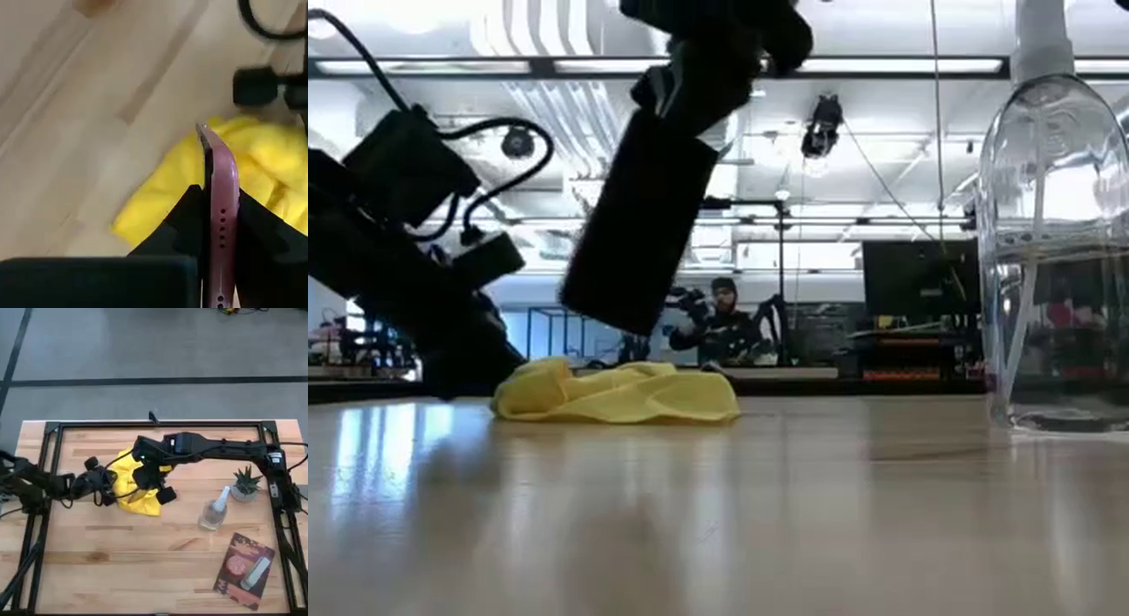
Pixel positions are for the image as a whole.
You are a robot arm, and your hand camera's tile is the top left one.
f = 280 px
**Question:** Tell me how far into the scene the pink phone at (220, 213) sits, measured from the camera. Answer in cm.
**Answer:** Roughly 7.4 centimeters

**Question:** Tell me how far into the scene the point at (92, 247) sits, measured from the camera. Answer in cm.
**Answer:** Roughly 27.6 centimeters

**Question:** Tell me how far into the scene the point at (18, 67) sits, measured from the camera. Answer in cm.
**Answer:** Roughly 30.8 centimeters

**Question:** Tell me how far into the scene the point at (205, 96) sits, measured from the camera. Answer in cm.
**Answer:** Roughly 29.9 centimeters

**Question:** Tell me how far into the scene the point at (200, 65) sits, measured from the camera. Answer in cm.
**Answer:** Roughly 30.5 centimeters

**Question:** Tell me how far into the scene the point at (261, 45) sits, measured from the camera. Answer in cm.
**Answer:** Roughly 30.8 centimeters

